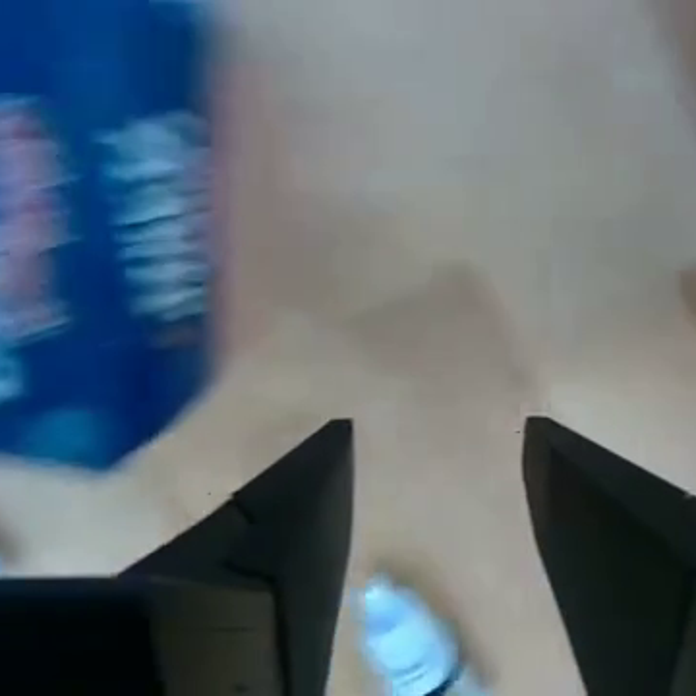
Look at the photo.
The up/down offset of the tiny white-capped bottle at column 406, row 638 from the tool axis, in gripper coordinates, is 2.4 in down.
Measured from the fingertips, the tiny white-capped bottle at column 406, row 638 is 2.6 in away.
